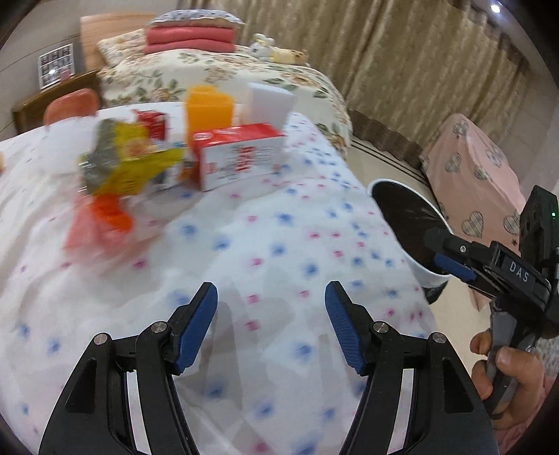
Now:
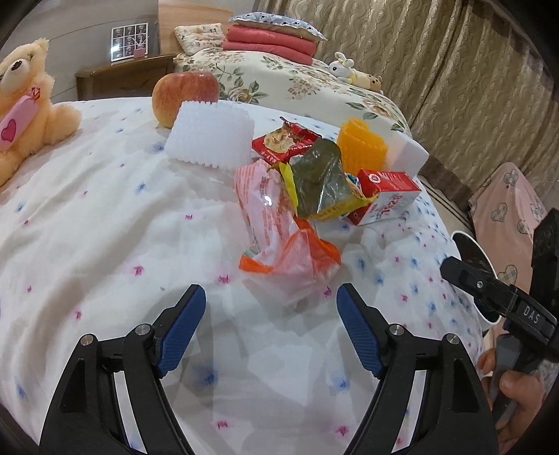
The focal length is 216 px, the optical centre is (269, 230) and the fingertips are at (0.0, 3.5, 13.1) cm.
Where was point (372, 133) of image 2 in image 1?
[218, 94]
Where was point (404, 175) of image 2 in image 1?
[263, 125]
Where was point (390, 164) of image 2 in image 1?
[243, 118]
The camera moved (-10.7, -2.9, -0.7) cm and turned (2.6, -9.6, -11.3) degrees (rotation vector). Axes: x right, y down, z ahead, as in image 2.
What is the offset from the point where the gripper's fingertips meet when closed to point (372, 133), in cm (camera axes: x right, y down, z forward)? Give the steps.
Same point in image 1: (218, 94)
Lens distortion: too large to triangulate
Depth by eye ≈ 19.2 cm
Right of the camera ≈ 10.8 cm
Down from the camera ≈ -10.1 cm
From the fingertips = (right, down, depth) − fingertips = (10.8, -10.1, 19.2) − (0.0, 3.5, 13.1) = (10.8, -13.6, 6.1) cm
If I closed now, would that point be between the fingertips? no
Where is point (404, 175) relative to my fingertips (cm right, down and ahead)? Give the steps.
Same point in image 1: (263, 125)
Lens distortion: too large to triangulate
Depth by eye ≈ 20.6 cm
Right of the camera ≈ 15.5 cm
Down from the camera ≈ -6.3 cm
From the fingertips = (right, down, depth) − fingertips = (15.5, -6.3, 20.6) − (0.0, 3.5, 13.1) = (15.5, -9.8, 7.5) cm
If I closed now, would that point be between the fingertips? no
